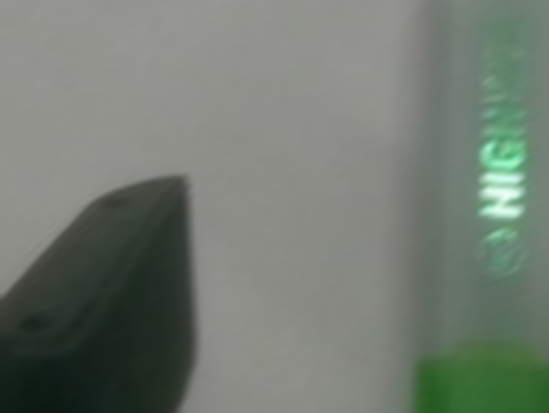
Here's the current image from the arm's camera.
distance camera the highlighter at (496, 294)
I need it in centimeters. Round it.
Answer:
13cm.
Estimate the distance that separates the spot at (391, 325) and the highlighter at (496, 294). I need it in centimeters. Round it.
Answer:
2cm.
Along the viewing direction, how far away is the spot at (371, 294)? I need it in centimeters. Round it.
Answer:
15cm.
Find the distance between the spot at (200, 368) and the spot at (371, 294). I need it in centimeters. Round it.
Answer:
3cm.
